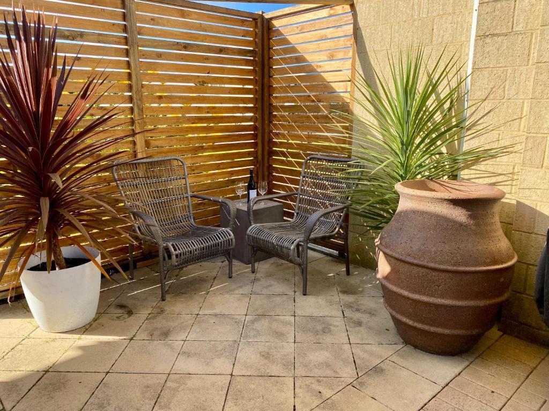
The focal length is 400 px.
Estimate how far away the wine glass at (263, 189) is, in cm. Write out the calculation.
Edge pixels: (262, 180), (262, 196)
True size ≈ 14.9 cm
Apparent size = 196 - 180 = 16 px
Distance from the camera = focal length · true size / apparent size = 400 · 14.9 / 16 = 372.5 cm
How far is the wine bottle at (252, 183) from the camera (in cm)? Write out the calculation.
Edge pixels: (251, 168), (251, 199)
True size ≈ 29.3 cm
Apparent size = 199 - 168 = 31 px
Distance from the camera = focal length · true size / apparent size = 400 · 29.3 / 31 = 378.1 cm
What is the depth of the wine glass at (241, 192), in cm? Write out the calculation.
Edge pixels: (241, 181), (241, 201)
True size ≈ 18.0 cm
Apparent size = 201 - 181 = 20 px
Distance from the camera = focal length · true size / apparent size = 400 · 18.0 / 20 = 360.0 cm
